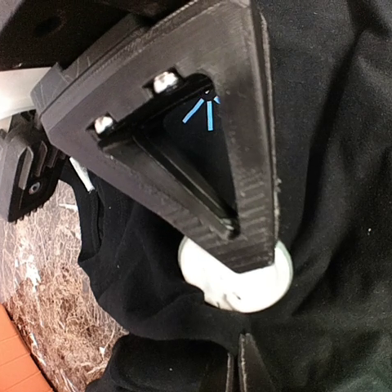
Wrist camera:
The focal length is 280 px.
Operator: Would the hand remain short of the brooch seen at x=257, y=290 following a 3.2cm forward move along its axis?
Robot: no
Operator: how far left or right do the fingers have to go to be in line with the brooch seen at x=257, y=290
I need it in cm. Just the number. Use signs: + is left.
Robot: -0.8
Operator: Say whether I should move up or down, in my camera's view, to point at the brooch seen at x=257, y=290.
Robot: up
